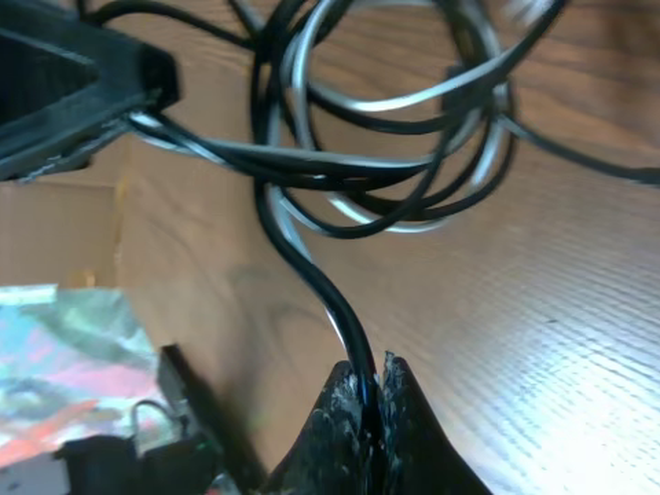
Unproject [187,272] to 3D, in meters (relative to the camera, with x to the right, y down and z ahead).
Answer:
(-0.191, 0.034, 0.618)

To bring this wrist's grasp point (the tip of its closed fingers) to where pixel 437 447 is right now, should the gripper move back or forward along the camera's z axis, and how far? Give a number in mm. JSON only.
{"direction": "back", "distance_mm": 35}

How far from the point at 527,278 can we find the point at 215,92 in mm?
445

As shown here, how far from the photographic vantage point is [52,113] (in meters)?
0.139

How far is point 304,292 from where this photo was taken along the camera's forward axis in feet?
1.304

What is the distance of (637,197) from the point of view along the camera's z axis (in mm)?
189

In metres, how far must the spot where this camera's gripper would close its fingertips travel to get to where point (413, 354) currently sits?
0.210

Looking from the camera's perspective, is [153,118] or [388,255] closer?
[153,118]

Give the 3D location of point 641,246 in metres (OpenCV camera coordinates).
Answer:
(0.139, 0.000, 0.188)

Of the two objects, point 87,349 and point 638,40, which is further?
point 87,349

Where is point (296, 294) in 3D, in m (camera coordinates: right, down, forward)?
(-0.029, 0.043, 0.408)

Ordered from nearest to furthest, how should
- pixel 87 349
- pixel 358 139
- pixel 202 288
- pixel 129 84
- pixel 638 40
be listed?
pixel 129 84, pixel 638 40, pixel 358 139, pixel 202 288, pixel 87 349

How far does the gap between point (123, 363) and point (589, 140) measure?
106.0cm

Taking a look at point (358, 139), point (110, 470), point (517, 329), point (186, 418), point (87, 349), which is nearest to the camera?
point (517, 329)

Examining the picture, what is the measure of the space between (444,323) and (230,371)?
320mm

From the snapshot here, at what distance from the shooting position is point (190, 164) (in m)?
0.611

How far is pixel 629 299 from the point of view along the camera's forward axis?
0.630 feet

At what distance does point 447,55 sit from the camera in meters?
0.272

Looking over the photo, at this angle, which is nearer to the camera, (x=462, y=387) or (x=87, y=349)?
(x=462, y=387)

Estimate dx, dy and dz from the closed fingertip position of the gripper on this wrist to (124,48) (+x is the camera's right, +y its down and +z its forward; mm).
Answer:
(-66, -92, 38)

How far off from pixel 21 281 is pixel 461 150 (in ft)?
2.891

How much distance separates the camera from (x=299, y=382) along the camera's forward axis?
1.334 feet

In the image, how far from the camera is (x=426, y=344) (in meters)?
0.287

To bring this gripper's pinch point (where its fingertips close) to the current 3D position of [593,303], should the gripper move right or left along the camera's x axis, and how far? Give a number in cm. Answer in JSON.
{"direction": "right", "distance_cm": 12.0}

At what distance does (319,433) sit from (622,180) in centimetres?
19.6

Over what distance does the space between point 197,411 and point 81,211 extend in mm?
523

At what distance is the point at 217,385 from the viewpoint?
0.546 meters
